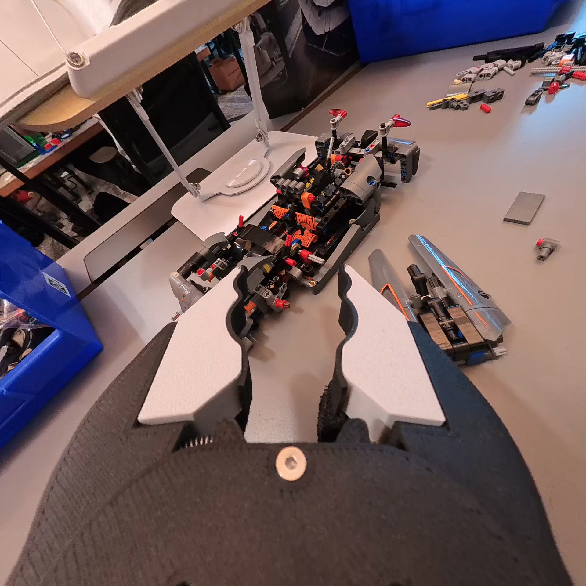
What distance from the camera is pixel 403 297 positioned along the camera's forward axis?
172 mm

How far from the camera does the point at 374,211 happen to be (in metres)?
0.225

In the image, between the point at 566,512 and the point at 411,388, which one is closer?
the point at 411,388

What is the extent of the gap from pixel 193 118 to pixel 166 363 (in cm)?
129.8

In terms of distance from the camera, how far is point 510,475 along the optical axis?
5.1 cm

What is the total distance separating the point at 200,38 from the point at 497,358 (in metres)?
0.356

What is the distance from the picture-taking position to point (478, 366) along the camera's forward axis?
0.484ft

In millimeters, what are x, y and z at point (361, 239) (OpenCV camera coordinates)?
(64, -50, 229)

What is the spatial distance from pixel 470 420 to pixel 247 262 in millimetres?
157

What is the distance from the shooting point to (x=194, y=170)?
457 millimetres

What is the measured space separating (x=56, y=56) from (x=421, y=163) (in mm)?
332

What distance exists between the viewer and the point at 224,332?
87 mm

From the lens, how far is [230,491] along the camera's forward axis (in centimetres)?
4.5

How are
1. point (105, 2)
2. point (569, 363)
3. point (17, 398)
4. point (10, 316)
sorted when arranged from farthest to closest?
point (10, 316)
point (17, 398)
point (105, 2)
point (569, 363)

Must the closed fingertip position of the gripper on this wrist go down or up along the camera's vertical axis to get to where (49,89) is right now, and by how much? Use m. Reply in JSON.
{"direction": "up", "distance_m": 0.146}

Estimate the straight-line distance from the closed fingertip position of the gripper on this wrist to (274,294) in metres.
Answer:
0.057

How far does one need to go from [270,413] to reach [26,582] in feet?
0.468

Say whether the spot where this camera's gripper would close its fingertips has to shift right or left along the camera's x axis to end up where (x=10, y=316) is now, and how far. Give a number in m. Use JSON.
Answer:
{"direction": "left", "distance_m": 0.294}

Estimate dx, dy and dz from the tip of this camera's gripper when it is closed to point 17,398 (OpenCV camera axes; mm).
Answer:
(-244, 108, 65)

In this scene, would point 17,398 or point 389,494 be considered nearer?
point 389,494

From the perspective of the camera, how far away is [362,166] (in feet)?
0.700

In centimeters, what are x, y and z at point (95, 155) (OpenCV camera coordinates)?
(-83.1, -57.9, 103.4)

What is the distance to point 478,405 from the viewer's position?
6.4 cm

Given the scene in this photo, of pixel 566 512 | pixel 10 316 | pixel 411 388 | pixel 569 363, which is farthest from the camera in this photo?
pixel 10 316

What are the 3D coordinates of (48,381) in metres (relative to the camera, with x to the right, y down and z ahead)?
(-0.230, 0.084, 0.232)

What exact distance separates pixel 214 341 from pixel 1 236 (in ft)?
1.304
